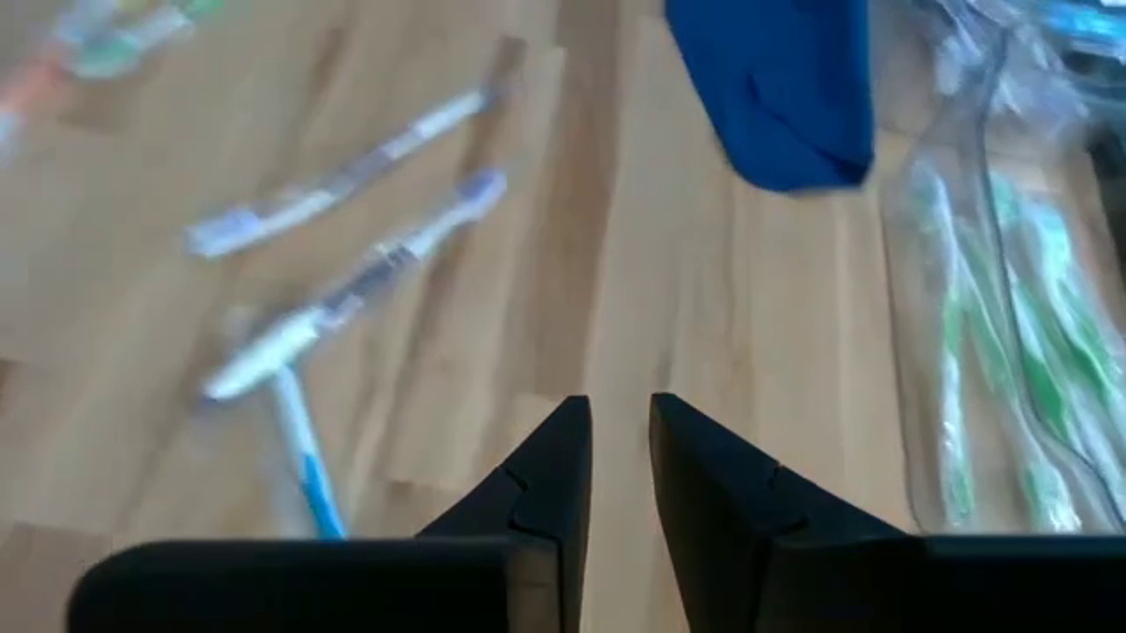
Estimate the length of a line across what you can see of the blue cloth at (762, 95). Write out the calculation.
Real size ≈ 10.6 cm
Edges: (701, 95), (870, 95)
Size in pixels = 870 − 701 = 169 px
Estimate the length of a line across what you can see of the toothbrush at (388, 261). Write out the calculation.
Real size ≈ 18.4 cm
Edges: (210, 401), (502, 173)
Size in pixels = √((502 − 210)² + (401 − 173)²) = 370 px
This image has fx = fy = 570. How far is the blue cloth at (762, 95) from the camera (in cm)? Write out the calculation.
Distance = focal length × real size / size in pixels = 570 × 10.6 / 169 = 35.8 cm
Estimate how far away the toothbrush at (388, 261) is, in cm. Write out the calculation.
Distance = focal length × real size / size in pixels = 570 × 18.4 / 370 = 28.3 cm
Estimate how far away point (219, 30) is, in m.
0.34
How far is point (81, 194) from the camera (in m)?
0.29
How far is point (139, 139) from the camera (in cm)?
30.3
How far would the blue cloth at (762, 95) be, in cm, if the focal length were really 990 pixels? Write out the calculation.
Distance = focal length × real size / size in pixels = 990 × 10.6 / 169 = 62.1 cm
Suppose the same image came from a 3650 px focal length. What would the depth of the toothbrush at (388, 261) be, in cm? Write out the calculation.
Distance = focal length × real size / size in pixels = 3650 × 18.4 / 370 = 181.5 cm
